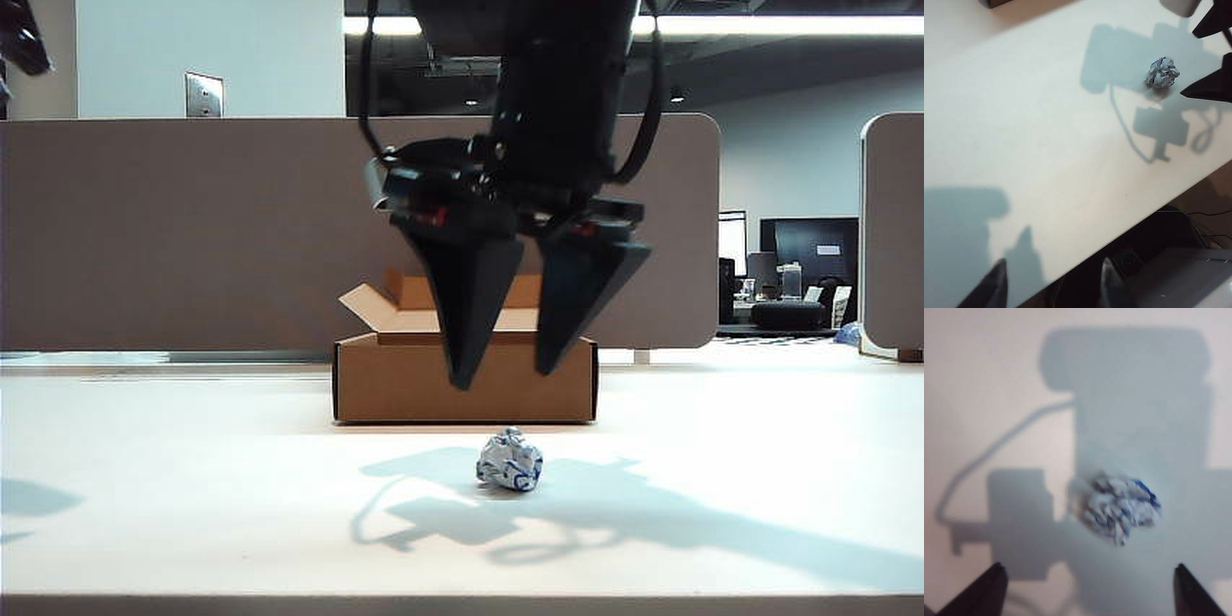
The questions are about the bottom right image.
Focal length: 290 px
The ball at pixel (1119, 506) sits 5.7 cm from the gripper's fingertips.
